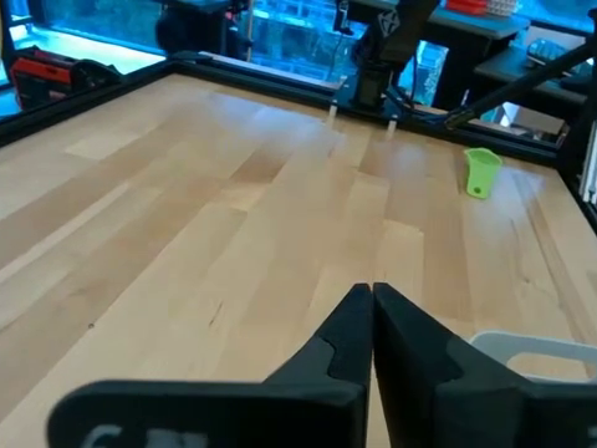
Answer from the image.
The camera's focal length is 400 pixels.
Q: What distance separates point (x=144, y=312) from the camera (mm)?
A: That's 316 mm.
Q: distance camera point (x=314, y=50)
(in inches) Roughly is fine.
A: Approximately 125 in.
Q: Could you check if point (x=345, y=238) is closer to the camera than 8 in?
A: nope
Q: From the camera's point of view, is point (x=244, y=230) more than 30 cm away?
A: yep
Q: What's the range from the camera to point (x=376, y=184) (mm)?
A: Its depth is about 542 mm.
